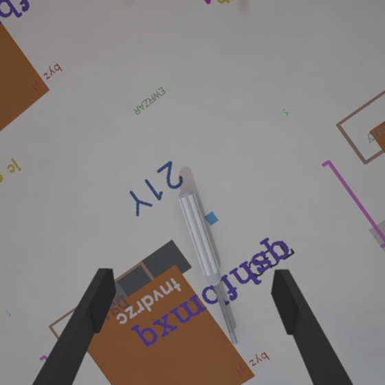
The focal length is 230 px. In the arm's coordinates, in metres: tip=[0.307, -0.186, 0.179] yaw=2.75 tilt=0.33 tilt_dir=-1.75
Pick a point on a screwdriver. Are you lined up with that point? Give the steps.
Screwdriver: pixel (204, 250)
Where the gripper would land: (201, 235)
Error right in the image ≈ 0.002 m
Error up in the image ≈ -0.012 m
Image right, in the arm's axes = (cos(yaw), sin(yaw)) = (cos(2.75), sin(2.75)) = (-0.924, 0.382)
Image up, in the arm's axes = (-sin(yaw), cos(yaw)) = (-0.382, -0.924)
Move = error right · image right + error up · image up = 0.002 · (-0.924, 0.382) + (-0.012) · (-0.382, -0.924) = (0.003, 0.012) m
New position = tip + move = (0.307, -0.186) + (0.003, 0.012) = (0.310, -0.174) m
Distance to move = √(0.003² + 0.012²) = 0.012 m
Lined up (within 0.02 m)? 0.012 < 0.02, so yes
